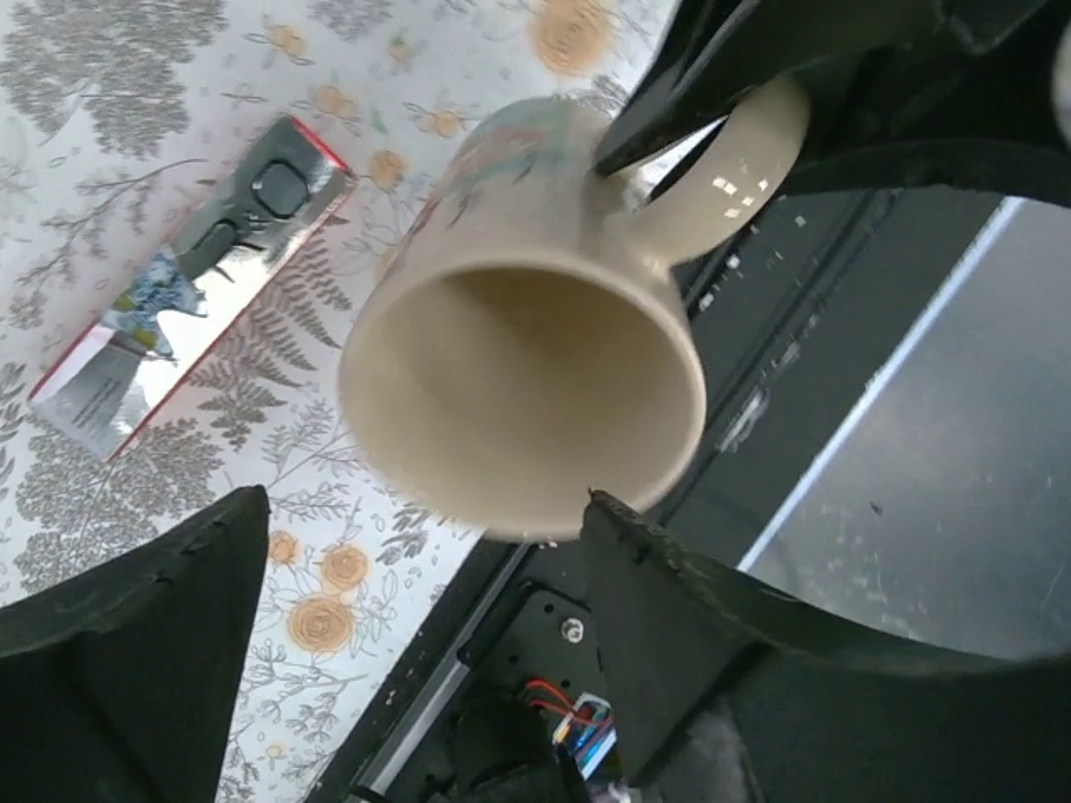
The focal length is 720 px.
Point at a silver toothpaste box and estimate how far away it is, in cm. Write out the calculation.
Location: (143, 343)
Opposite edges: (64, 434), (321, 144)
Size in pixels = √((321 - 64)² + (434 - 144)²) = 387 px
Physical size ≈ 18.7 cm
Distance = focal length × physical size / size in pixels = 720 × 18.7 / 387 = 34.8 cm
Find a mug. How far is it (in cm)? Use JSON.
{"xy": [522, 393], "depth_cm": 22.9}
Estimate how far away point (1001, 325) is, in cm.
42.7
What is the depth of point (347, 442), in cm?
41.0
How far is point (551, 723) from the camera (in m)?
0.469
